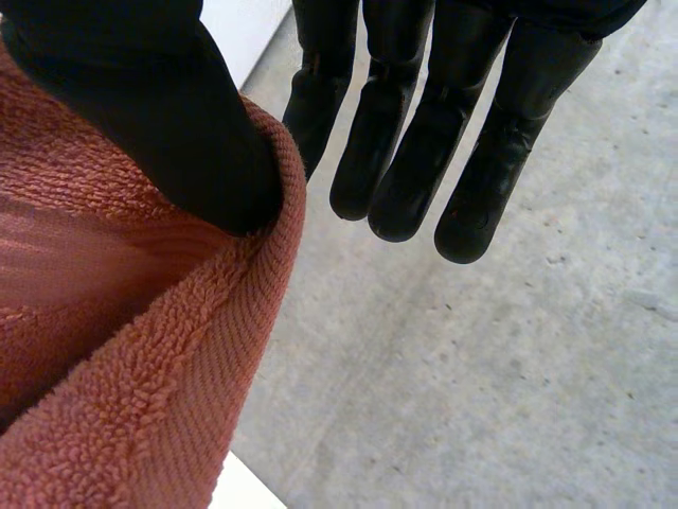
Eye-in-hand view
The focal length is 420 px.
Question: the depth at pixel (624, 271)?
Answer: 59.1 centimeters

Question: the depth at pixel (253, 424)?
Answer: 75.5 centimeters

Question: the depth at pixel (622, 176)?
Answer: 62.1 centimeters

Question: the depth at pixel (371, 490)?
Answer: 65.1 centimeters

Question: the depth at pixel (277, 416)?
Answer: 74.2 centimeters

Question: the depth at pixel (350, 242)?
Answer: 76.9 centimeters

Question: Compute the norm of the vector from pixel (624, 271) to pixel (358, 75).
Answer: 59.2 centimeters

